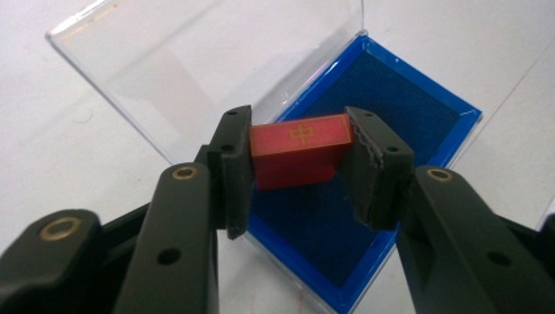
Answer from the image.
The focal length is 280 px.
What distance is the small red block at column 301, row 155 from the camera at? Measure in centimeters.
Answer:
10.1 cm
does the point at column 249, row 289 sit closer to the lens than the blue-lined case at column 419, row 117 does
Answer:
yes
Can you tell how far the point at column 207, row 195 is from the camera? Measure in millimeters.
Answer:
69 mm
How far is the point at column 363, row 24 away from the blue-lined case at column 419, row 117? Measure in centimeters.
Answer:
8.5 cm
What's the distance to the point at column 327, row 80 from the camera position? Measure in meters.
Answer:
0.160 m
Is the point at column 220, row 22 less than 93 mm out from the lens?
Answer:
no
